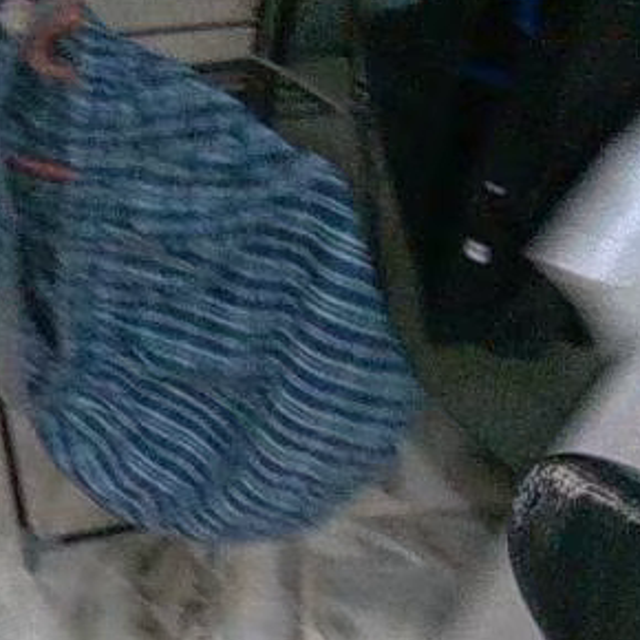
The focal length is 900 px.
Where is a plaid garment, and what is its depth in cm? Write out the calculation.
Location: (184, 296)
Opposite edges: (49, 82), (321, 517)
Size in the image = √((321 − 49)² + (517 − 82)²) = 513 px
Actual size ≈ 34.1 cm
Distance from the camera = focal length × actual size ÷ size in the image = 900 × 34.1 ÷ 513 = 59.8 cm
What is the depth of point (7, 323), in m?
0.67
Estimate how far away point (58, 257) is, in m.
0.62
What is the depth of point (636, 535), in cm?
8.1
